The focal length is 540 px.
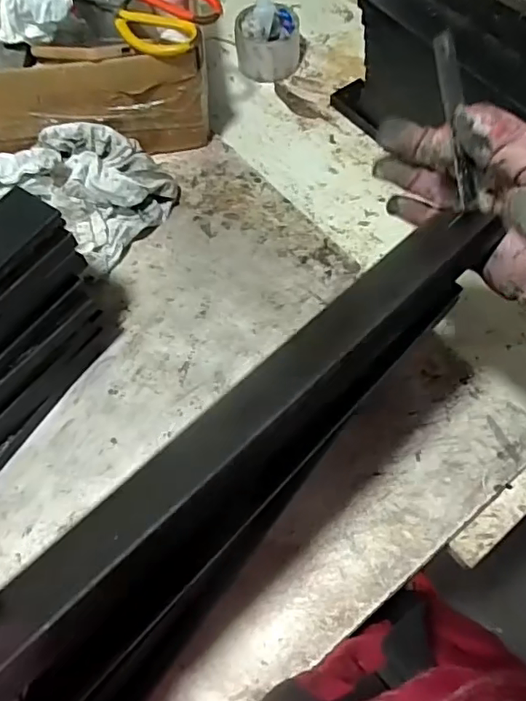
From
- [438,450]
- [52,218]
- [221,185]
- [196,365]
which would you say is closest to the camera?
[52,218]

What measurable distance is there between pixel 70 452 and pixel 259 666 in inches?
9.42

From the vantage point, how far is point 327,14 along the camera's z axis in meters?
0.800

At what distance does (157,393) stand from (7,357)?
5.30 inches

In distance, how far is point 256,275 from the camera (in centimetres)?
56.2

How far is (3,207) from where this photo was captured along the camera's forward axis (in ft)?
1.344

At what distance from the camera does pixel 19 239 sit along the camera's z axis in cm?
39.8

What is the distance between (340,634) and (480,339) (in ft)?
0.985

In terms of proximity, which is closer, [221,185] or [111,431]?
[111,431]

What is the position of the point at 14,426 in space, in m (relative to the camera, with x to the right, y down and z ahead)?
(-0.221, 0.068, 0.478)

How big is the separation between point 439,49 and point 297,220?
0.301m

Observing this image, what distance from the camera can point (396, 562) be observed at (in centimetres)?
42.5

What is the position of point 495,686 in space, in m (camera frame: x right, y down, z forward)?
(0.091, 0.132, 0.211)

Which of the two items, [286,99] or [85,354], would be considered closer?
[85,354]

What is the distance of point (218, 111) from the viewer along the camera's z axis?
70.3 cm

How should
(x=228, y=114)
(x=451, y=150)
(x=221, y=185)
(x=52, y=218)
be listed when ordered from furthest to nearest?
1. (x=228, y=114)
2. (x=221, y=185)
3. (x=52, y=218)
4. (x=451, y=150)

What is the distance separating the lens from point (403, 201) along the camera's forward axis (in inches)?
14.02

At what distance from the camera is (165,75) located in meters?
0.558

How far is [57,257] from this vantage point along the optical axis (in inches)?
16.47

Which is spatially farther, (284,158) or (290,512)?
(284,158)

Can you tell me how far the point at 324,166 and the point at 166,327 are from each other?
11.26 inches

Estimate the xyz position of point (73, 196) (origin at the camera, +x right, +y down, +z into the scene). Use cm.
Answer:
(-20.3, -16.5, 57.4)

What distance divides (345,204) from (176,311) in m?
0.238
